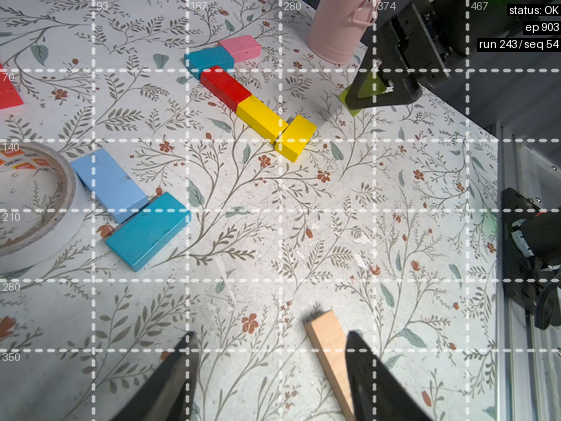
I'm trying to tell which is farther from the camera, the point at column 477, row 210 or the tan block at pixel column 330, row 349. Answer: The point at column 477, row 210
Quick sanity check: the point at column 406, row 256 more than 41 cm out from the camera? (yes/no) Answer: No
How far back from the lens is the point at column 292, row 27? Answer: 44.4 cm
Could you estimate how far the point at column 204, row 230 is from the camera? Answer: 21.5 cm
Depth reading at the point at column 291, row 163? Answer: 28.7 cm
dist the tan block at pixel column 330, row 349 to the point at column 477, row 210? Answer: 32.4 cm
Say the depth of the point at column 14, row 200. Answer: 17.5 cm
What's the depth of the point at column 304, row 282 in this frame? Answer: 22.4 cm
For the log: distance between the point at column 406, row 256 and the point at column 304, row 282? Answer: 13.6 cm
